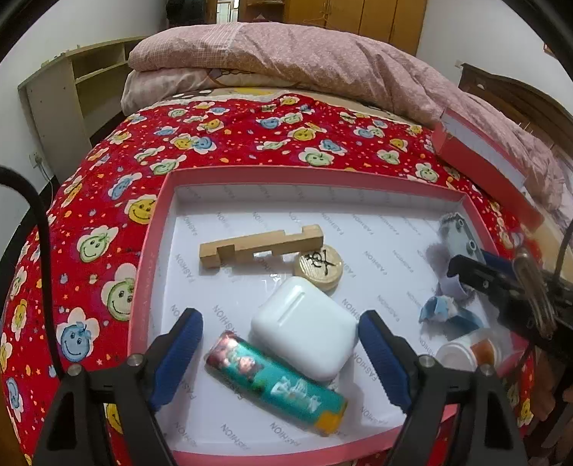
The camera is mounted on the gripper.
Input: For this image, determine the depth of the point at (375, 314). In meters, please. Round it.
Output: Approximately 0.10 m.
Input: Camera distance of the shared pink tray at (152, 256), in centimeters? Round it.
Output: Its depth is about 12 cm.
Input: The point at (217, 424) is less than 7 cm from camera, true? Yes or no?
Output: No
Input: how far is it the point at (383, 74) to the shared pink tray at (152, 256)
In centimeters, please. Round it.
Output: ~72 cm
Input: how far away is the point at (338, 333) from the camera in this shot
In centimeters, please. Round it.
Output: Roughly 11 cm.
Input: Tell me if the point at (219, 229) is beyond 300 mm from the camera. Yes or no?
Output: No
